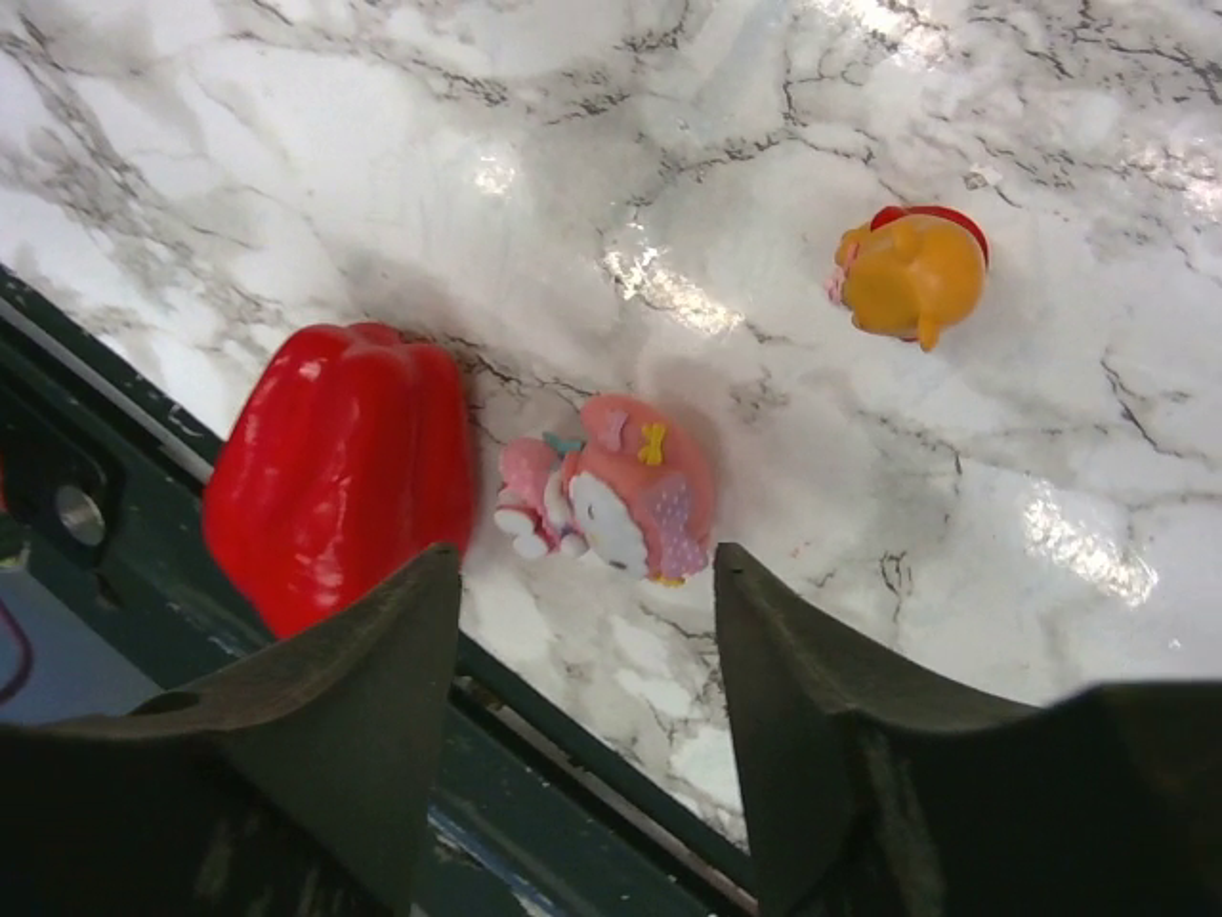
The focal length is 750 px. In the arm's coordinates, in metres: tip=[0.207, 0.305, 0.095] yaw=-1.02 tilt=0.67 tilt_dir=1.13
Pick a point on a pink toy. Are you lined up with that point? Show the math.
Pink toy: at (625, 495)
Where the gripper would land if lowered straight down: (678, 473)
Offset right in the picture ≈ -0.011 m
Offset up in the picture ≈ -0.004 m
Picture right, in the arm's axes = (cos(yaw), sin(yaw)) = (cos(-1.02), sin(-1.02)) = (0.523, -0.852)
Picture up, in the arm's axes = (-sin(yaw), cos(yaw)) = (0.852, 0.523)
Move = offset right × picture right + offset up × picture up = -0.011 × (0.523, -0.852) + (-0.004) × (0.852, 0.523) = (-0.009, 0.007) m
Target = tip + move = (0.207, 0.305) + (-0.009, 0.007) = (0.198, 0.312) m
Length of the move = √((-0.009)² + 0.007²) = 0.011 m
Lined up (within 0.02 m)? 0.011 < 0.02, so yes
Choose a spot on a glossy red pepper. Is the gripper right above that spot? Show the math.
Glossy red pepper: at (346, 467)
Where the gripper would land if lowered straight down: (678, 473)
Offset right in the picture ≈ -0.082 m
Offset up in the picture ≈ 0.002 m
Picture right, in the arm's axes = (cos(yaw), sin(yaw)) = (cos(-1.02), sin(-1.02)) = (0.523, -0.852)
Picture up, in the arm's axes = (-sin(yaw), cos(yaw)) = (0.852, 0.523)
Move = offset right × picture right + offset up × picture up = -0.082 × (0.523, -0.852) + 0.002 × (0.852, 0.523) = (-0.041, 0.071) m
Target = tip + move = (0.207, 0.305) + (-0.041, 0.071) = (0.166, 0.376) m
Length of the move = √((-0.041)² + 0.071²) = 0.082 m
Lined up (within 0.02 m)? 0.082 ≥ 0.02, so no
